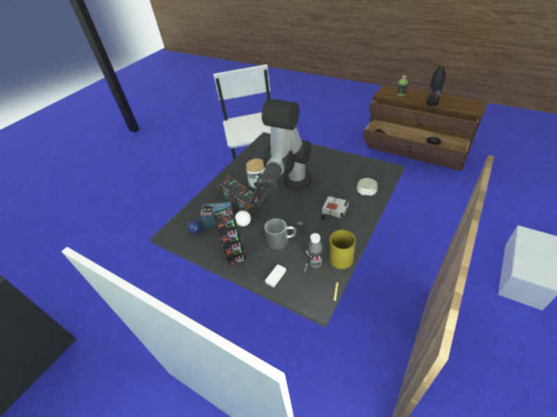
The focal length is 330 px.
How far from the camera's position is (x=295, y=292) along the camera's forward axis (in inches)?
43.85

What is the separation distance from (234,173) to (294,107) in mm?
566

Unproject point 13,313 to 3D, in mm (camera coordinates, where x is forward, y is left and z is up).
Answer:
(1619, 1293, -512)

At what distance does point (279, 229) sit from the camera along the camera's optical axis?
50.61 inches

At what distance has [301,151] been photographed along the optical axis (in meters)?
1.343

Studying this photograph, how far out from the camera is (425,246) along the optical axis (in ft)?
7.386

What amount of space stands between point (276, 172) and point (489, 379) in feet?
4.882

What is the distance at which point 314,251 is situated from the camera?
1114 millimetres

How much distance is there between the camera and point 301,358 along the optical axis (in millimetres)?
1798

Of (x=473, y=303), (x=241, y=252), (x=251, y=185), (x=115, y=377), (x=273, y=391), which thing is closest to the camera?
(x=273, y=391)

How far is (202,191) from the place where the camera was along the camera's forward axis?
1535 millimetres

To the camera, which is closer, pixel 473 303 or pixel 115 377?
pixel 115 377

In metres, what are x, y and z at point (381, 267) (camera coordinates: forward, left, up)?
(2.161, -0.674, -0.388)

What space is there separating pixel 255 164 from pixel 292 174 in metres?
0.170

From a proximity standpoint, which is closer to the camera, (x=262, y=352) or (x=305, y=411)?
(x=305, y=411)

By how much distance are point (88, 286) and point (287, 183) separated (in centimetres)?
168.2

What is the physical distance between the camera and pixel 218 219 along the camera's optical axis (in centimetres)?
108.3
